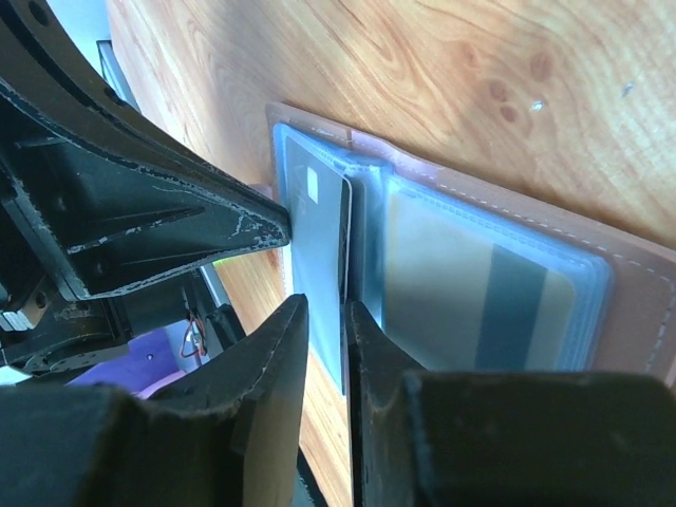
Q: Is it the case that pixel x=381, y=303 lies farther from the camera than pixel x=265, y=96? Write 1 for yes and 0 for no.
A: 0
Q: From the camera, how far is pixel x=255, y=397?
A: ~0.070 meters
Q: Measure pixel x=265, y=96 to pixel x=421, y=113, straight line.
A: ~0.097 meters
Q: So how far is pixel x=598, y=329 from pixel x=381, y=303?
A: ~0.067 meters
